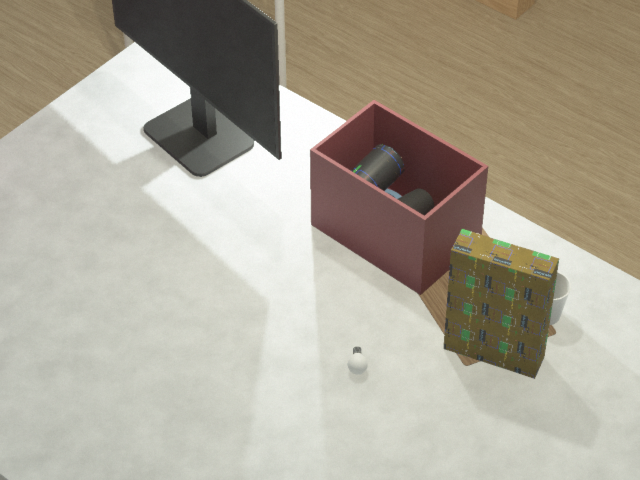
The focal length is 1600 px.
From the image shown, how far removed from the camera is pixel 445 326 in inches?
122.08

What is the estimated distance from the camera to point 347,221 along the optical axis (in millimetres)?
3281

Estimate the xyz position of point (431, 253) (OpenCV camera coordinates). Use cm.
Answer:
(22.2, 2.7, 318.9)

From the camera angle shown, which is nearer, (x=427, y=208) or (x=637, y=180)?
(x=427, y=208)

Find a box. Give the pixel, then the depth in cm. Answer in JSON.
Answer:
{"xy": [499, 302], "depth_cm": 298.8}

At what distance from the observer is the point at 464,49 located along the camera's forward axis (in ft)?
16.677

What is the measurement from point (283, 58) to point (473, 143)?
24.80 inches

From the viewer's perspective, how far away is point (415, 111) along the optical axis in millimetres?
4884

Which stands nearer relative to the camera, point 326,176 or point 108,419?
point 108,419

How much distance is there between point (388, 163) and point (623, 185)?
5.157 feet

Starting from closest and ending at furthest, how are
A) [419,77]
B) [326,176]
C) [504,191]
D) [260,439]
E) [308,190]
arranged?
[260,439]
[326,176]
[308,190]
[504,191]
[419,77]

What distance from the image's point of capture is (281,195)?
11.319ft

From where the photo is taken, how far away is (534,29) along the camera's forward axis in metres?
5.149

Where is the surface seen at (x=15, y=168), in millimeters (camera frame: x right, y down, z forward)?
(-669, -157, 3513)

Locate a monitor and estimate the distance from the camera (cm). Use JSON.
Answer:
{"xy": [216, 75], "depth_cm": 335.1}

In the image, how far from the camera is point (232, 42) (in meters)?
3.224

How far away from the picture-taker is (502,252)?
293.8 centimetres

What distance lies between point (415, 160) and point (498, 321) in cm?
46.6

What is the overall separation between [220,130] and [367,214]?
519 mm
